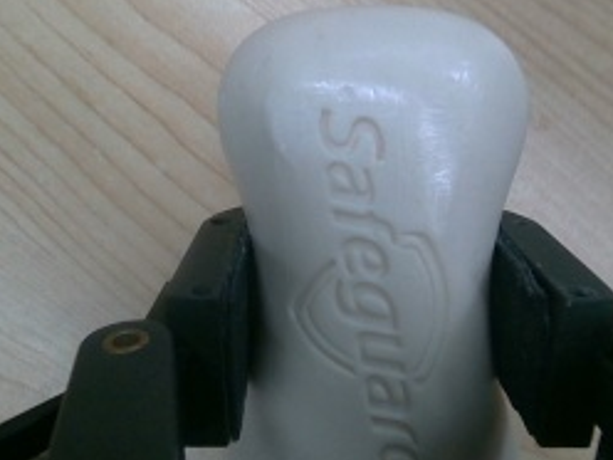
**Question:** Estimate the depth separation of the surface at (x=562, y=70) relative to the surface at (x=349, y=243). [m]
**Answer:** ~0.072 m

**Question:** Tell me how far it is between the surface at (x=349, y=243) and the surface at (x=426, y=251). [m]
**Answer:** ~0.010 m

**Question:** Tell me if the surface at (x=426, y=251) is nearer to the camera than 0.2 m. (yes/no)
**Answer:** yes

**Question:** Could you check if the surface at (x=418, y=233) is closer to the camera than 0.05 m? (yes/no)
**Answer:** no

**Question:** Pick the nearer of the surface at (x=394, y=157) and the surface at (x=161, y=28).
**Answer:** the surface at (x=394, y=157)

